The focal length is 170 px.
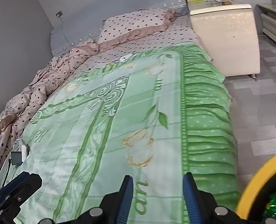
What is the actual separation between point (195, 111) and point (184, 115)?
2.8cm

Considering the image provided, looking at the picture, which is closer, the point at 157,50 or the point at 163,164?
the point at 163,164

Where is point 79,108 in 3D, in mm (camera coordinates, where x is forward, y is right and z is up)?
(712, -251, 21)

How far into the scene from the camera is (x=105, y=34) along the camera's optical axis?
1660 millimetres

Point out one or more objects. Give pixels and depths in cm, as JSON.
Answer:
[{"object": "cream nightstand", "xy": [227, 33], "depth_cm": 97.8}]

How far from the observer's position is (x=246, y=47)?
982 mm

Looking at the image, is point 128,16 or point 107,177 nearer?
point 107,177

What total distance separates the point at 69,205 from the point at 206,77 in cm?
49.6

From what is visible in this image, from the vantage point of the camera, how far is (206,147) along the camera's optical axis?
0.30m

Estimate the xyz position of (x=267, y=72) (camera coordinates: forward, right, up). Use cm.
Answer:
(112.3, 106.9, 38.6)

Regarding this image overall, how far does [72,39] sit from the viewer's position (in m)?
2.12

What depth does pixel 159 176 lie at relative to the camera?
0.28 meters

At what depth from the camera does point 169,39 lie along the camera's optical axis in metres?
1.08

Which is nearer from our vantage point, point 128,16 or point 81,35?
point 128,16

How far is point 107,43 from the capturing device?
1.64 meters

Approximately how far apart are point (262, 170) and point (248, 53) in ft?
3.77

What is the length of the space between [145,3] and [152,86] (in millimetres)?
1616

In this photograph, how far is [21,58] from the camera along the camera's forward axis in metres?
1.85
